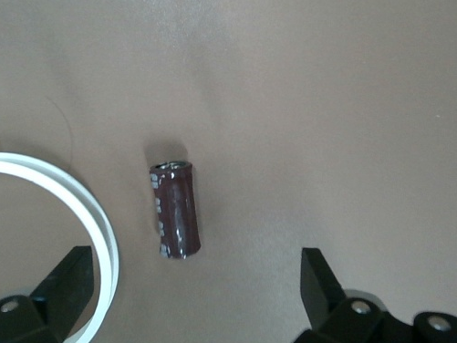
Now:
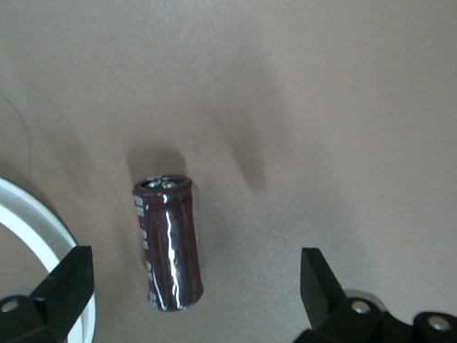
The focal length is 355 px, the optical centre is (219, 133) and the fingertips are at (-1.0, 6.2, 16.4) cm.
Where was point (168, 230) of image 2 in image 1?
[175, 199]
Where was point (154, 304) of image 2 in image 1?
[165, 253]
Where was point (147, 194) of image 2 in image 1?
[160, 173]
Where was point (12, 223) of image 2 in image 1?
[62, 194]
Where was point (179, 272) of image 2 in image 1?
[182, 231]
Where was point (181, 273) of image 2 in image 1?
[184, 232]
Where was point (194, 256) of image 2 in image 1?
[194, 220]
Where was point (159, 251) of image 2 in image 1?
[168, 214]
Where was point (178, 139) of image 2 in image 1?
[181, 134]
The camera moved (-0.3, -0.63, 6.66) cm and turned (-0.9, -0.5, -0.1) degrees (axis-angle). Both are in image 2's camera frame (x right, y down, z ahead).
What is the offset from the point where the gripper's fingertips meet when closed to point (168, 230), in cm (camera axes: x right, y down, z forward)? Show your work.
Same point in image 1: (175, 199)
Lens distortion: small
Without the rotation = (175, 199) rotated by (0.9, 0.5, 0.1) degrees = (178, 193)
Parallax in y = 193 - 230 = -37 px
Pixels from centre = 193 - 133 = 60 px
Depth = (focal length * move down - pixels from centre * move ahead) / parallax = (355 * (-0.63) - 60 * 6.66) / (-37) = (-223.65 - 399.6) / (-37) = -623.25 / (-37) = 16.8 cm
Right of the camera = (x - centre x) * depth / focal length = (168 - 219) * 16.8 / 355 = -2.4 cm
Down from the camera = (y - centre y) * depth / focal length = (230 - 133) * 16.8 / 355 = 4.6 cm
From the fingertips = (right, down, depth) - fingertips = (-2.4, 4.6, 16.8) - (-1.0, 6.2, 16.4) = (-1.4, -1.6, 0.4) cm
If I closed now, would that point be between the fingertips? maybe
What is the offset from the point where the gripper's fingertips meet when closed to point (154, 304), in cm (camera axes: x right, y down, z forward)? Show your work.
Same point in image 1: (165, 253)
Lens distortion: small
Without the rotation = (165, 253) rotated by (0.9, 0.5, 0.1) degrees = (168, 247)
Parallax in y = 247 - 304 = -57 px
Pixels from centre = 247 - 133 = 114 px
Depth = (focal length * move down - pixels from centre * move ahead) / parallax = (355 * (-0.63) - 114 * 6.66) / (-57) = (-223.65 - 759.24) / (-57) = -982.89 / (-57) = 17.2 cm
Right of the camera = (x - centre x) * depth / focal length = (154 - 219) * 17.2 / 355 = -3.1 cm
Down from the camera = (y - centre y) * depth / focal length = (304 - 133) * 17.2 / 355 = 8.3 cm
From the fingertips = (right, down, depth) - fingertips = (-3.1, 8.3, 17.2) - (-1.0, 6.2, 16.4) = (-2.1, 2.1, 0.8) cm
If I closed now, would that point be between the fingertips? no
